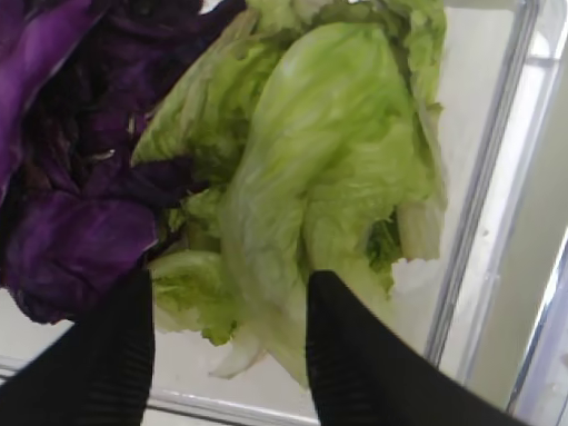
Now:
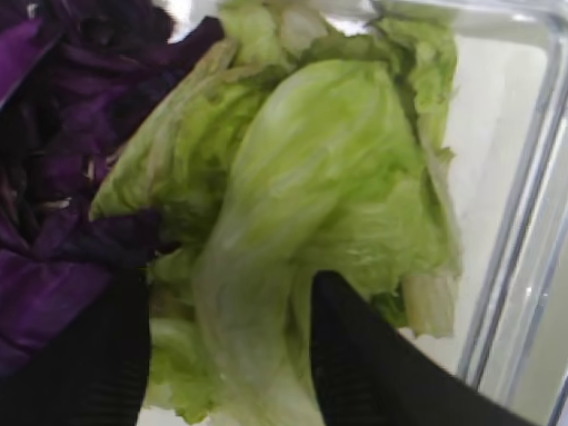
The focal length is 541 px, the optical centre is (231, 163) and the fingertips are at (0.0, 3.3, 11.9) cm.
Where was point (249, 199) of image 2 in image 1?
[268, 139]
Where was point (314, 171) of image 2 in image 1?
[321, 113]
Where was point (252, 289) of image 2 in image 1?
[269, 218]
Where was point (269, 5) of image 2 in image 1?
out of view
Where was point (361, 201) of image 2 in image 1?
[361, 141]
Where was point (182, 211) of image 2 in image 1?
[211, 155]
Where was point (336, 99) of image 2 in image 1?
[340, 55]
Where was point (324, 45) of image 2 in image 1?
[331, 10]
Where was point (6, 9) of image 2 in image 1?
out of view
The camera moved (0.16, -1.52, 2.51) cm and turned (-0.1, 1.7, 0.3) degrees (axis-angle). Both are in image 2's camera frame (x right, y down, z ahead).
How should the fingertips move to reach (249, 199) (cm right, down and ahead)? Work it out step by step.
Match in image 1: (268, 139)
Lens distortion: small
Without the rotation = (268, 139) rotated by (0.1, -1.7, -0.3) degrees = (252, 138)
Disparity in y = 138 − 199 = -61 px
Pixels from centre = 138 − 163 = -25 px
Depth = (focal length × move down − pixels from centre × move ahead) ÷ disparity = (541 × (-1.52) − (-25) × 2.51) ÷ (-61) = (-822.32 − (-62.75)) ÷ (-61) = -759.57 ÷ (-61) = 12.5 cm
Right of the camera = (x − centre x) × depth ÷ focal length = (249 − 231) × 12.5 ÷ 541 = 0.4 cm
Down from the camera = (y − centre y) × depth ÷ focal length = (199 − 163) × 12.5 ÷ 541 = 0.8 cm
From the fingertips = (right, down, depth) − fingertips = (0.4, 0.8, 12.5) − (0.0, 3.3, 11.9) = (0.4, -2.5, 0.6) cm
Between the fingers? no
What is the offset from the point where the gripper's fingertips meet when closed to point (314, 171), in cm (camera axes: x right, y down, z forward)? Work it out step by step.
Match in image 1: (321, 113)
Lens distortion: small
Without the rotation = (321, 113) rotated by (0.1, -1.7, -0.3) degrees = (304, 112)
Disparity in y = 112 − 171 = -59 px
Pixels from centre = 112 − 163 = -51 px
Depth = (focal length × move down − pixels from centre × move ahead) ÷ disparity = (541 × (-1.52) − (-51) × 2.51) ÷ (-59) = (-822.32 − (-128.01)) ÷ (-59) = -694.31 ÷ (-59) = 11.8 cm
Right of the camera = (x − centre x) × depth ÷ focal length = (314 − 231) × 11.8 ÷ 541 = 1.8 cm
Down from the camera = (y − centre y) × depth ÷ focal length = (171 − 163) × 11.8 ÷ 541 = 0.2 cm
From the fingertips = (right, down, depth) − fingertips = (1.8, 0.2, 11.8) − (0.0, 3.3, 11.9) = (1.8, -3.1, -0.1) cm
Between the fingers? no
